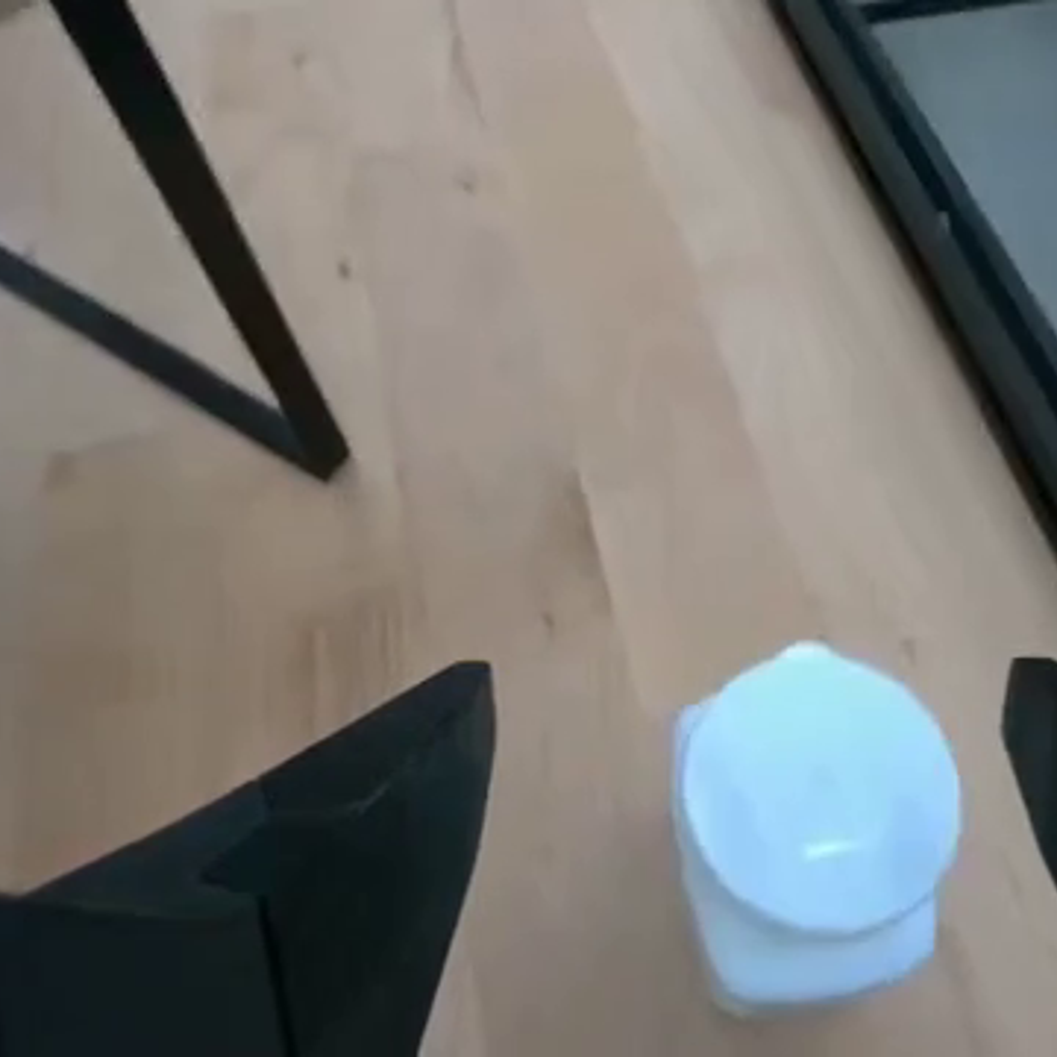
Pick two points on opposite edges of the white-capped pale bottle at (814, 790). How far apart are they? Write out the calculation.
Real span ≈ 5.2 cm
Edge pixels: (792, 646), (846, 997)
Span in pixels = sqrt((846 - 792)^2 + (997 - 646)^2) = 355 px
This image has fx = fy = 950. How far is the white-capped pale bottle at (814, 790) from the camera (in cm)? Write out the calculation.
Depth = focal length * real span / span in pixels = 950 * 5.2 / 355 = 13.9 cm
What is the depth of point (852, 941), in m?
0.132
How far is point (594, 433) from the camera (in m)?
0.264
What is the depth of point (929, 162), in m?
0.294
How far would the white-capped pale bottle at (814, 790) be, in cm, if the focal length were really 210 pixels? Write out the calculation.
Depth = focal length * real span / span in pixels = 210 * 5.2 / 355 = 3.1 cm
